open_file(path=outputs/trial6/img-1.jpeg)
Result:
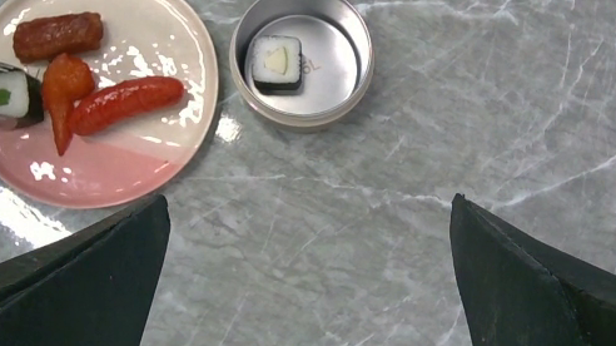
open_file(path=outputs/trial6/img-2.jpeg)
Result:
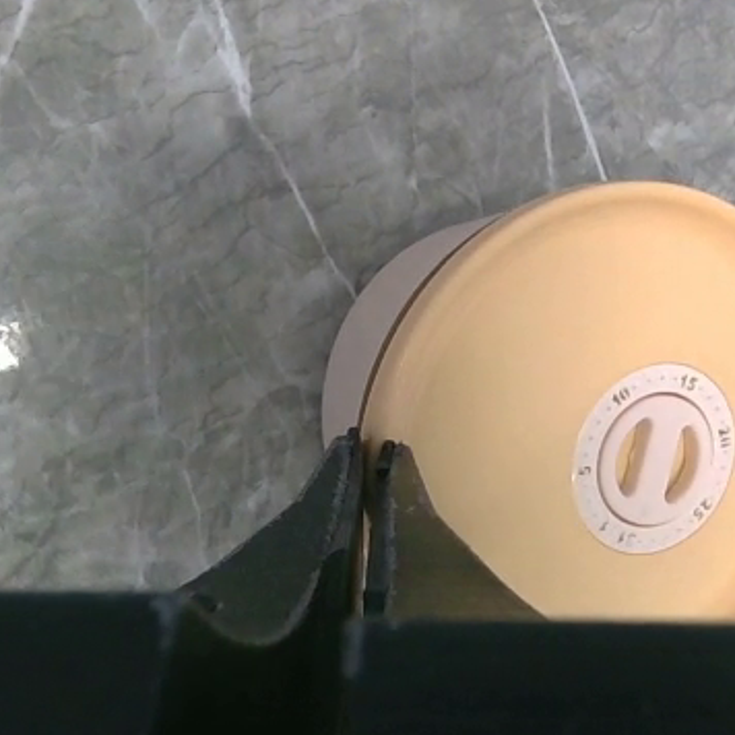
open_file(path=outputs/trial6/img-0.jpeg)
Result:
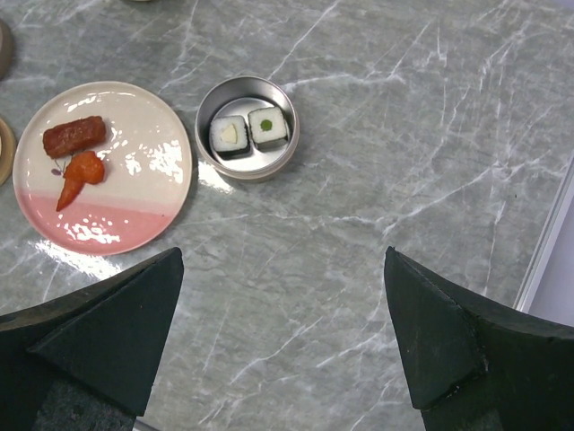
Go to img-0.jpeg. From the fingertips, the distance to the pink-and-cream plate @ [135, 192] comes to 327 mm.
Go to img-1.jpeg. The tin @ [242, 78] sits 256 mm from the gripper's fingertips.
